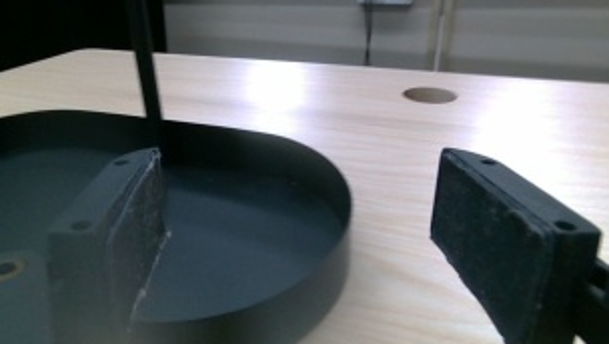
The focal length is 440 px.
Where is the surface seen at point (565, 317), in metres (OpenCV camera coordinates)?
(0.042, 0.023, 0.076)

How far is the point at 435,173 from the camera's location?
29.7cm

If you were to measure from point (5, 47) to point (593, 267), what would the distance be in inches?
50.83

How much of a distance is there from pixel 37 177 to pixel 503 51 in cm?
132.2

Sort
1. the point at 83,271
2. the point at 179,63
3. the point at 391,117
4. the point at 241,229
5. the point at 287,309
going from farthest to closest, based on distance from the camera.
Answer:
the point at 179,63
the point at 391,117
the point at 241,229
the point at 287,309
the point at 83,271

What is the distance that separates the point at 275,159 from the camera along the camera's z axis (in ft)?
0.89

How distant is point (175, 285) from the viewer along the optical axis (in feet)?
0.65

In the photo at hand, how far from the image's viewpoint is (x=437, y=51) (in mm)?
1386

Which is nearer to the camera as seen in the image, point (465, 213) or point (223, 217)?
point (465, 213)

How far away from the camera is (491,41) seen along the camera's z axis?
1311 millimetres

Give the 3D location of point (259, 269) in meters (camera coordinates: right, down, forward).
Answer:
(-0.022, 0.046, 0.207)

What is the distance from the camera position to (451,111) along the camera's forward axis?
39.5 cm

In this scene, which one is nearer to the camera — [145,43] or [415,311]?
[415,311]

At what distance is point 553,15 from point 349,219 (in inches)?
50.66

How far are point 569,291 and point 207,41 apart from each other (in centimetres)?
172.8

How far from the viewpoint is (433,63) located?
55.58 inches

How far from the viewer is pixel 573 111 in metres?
0.39

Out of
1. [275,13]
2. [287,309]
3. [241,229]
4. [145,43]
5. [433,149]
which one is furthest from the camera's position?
[275,13]

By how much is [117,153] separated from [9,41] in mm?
997

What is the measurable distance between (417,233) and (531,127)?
18.5 cm

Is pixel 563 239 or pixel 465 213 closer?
pixel 563 239

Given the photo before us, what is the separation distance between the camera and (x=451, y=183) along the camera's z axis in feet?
0.33

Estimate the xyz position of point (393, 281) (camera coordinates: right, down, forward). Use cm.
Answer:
(4.0, 5.0, 20.8)
